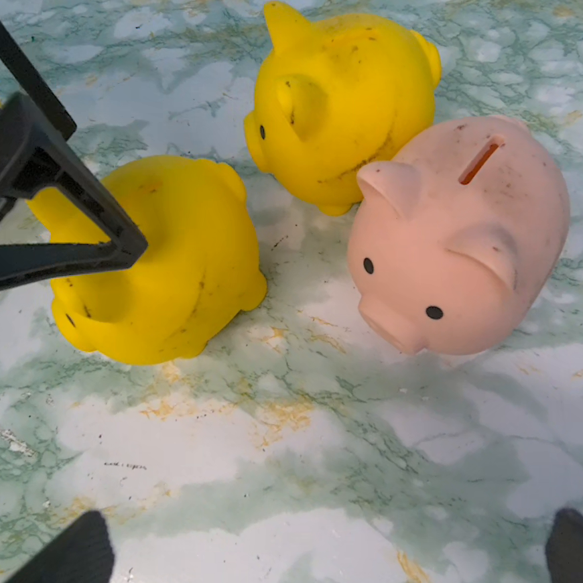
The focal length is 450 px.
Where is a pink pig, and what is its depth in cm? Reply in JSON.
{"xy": [460, 230], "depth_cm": 18.8}
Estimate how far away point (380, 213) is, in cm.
20.1
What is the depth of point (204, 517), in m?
0.251
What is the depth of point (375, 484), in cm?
24.5
